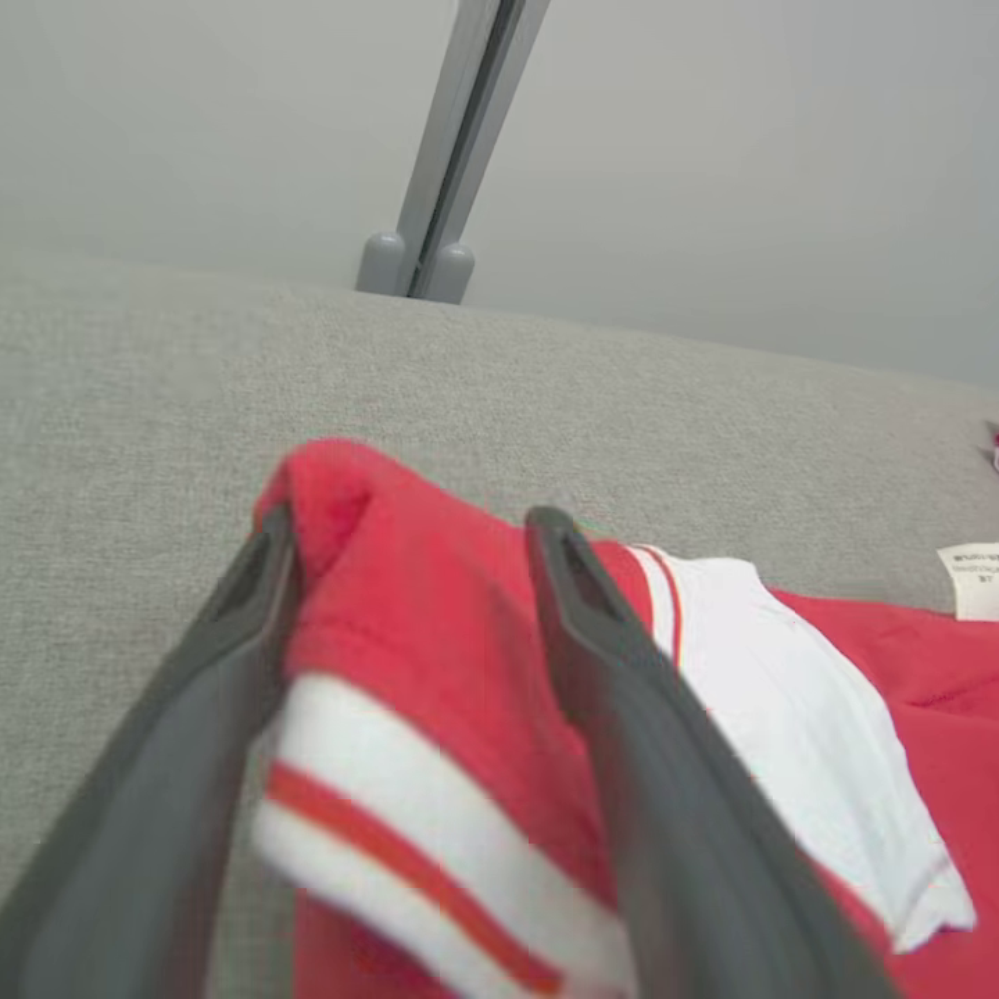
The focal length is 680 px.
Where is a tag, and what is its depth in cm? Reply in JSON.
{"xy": [978, 566], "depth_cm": 25.4}
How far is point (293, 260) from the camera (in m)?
0.657
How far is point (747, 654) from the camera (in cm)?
19.7
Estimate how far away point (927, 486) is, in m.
0.374
